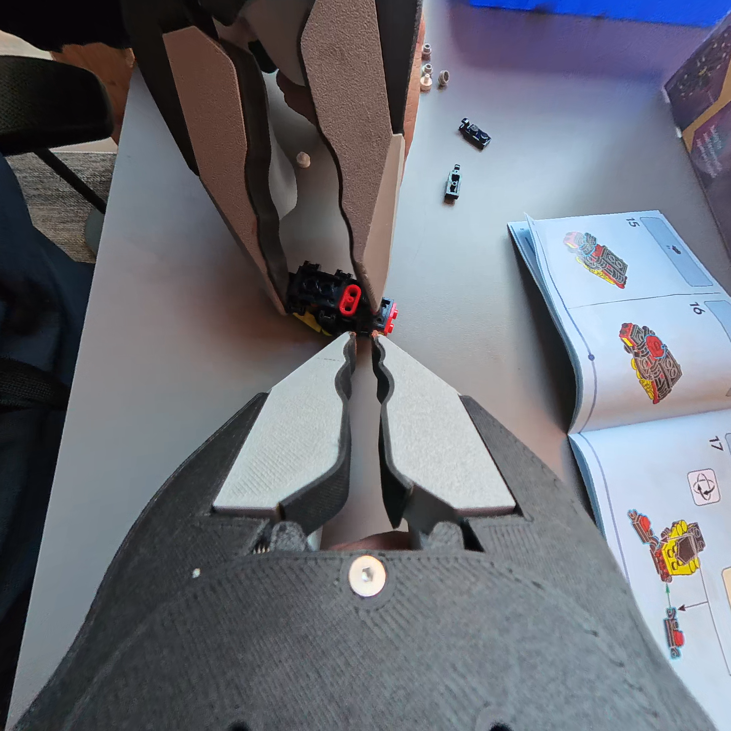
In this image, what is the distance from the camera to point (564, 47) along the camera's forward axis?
0.743 feet

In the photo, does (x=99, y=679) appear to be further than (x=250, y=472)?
No

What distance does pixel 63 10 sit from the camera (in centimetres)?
19.1

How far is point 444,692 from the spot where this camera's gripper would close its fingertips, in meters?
0.127

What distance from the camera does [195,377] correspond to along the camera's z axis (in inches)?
6.13

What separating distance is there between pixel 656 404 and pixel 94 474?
27.4 centimetres

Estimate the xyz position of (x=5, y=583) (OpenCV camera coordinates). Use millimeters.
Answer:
(-183, 111, 156)

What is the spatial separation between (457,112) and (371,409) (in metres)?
0.208

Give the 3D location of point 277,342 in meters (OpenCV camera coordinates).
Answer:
(-0.046, -0.012, 0.162)

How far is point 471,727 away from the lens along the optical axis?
0.120 feet

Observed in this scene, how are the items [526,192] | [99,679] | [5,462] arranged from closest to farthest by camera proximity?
[99,679] → [5,462] → [526,192]

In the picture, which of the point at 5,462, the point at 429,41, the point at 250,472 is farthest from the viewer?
the point at 429,41

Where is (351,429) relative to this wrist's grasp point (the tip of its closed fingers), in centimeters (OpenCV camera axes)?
(-0.6, 4.6, 0.2)

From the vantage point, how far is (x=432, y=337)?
16.9 cm

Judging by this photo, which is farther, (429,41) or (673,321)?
(429,41)

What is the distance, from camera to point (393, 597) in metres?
0.047

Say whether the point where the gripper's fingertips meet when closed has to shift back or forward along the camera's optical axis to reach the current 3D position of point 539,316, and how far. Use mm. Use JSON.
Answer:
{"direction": "forward", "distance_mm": 23}

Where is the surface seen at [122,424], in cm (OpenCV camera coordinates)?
(-11.7, 2.8, 14.8)

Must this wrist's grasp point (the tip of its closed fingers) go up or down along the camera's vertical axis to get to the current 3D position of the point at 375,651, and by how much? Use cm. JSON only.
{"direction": "down", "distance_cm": 5.3}

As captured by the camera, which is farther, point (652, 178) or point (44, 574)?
point (652, 178)

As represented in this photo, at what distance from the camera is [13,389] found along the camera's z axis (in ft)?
0.491

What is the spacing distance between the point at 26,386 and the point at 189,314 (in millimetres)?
86

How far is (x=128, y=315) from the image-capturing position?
6.31 inches

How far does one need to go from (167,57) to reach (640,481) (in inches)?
10.44

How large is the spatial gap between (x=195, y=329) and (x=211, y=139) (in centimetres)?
8.7

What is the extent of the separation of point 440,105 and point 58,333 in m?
0.286

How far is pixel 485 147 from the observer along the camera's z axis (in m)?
0.201
